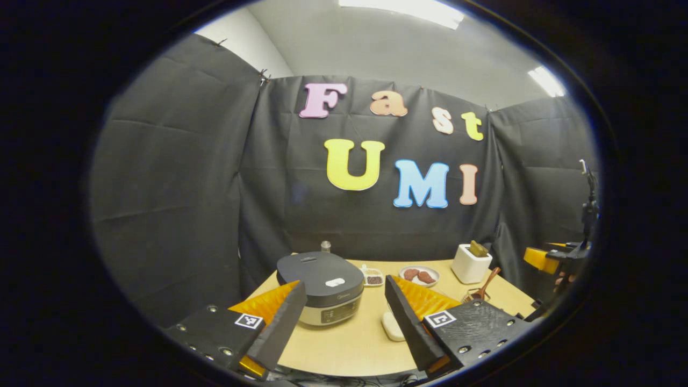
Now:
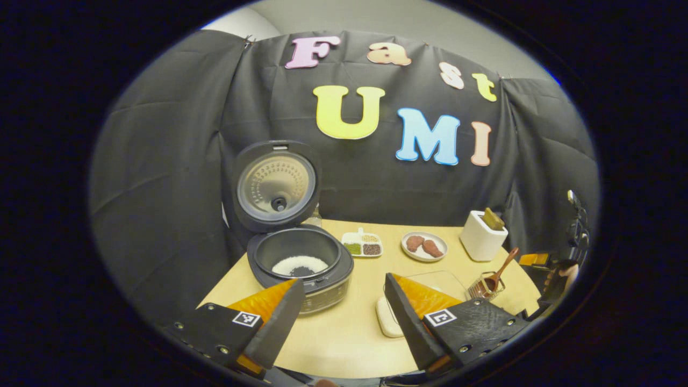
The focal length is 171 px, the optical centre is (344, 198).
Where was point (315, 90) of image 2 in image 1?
[326, 143]
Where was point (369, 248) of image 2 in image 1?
[372, 279]
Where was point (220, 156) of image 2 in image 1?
[239, 197]
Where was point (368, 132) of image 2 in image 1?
[371, 184]
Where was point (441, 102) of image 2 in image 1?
[433, 150]
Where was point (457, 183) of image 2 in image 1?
[448, 223]
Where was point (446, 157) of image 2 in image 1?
[437, 201]
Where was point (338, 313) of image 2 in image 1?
[348, 327]
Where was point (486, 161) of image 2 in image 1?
[473, 200]
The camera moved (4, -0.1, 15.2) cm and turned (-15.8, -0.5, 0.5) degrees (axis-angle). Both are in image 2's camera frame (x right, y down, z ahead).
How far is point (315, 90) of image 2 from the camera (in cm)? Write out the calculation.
In image 1: (326, 143)
Lens distortion: too large to triangulate
Depth ≈ 67.9 cm
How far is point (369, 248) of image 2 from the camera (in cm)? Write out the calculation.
In image 1: (372, 279)
Lens distortion: too large to triangulate
Depth ≈ 65.0 cm
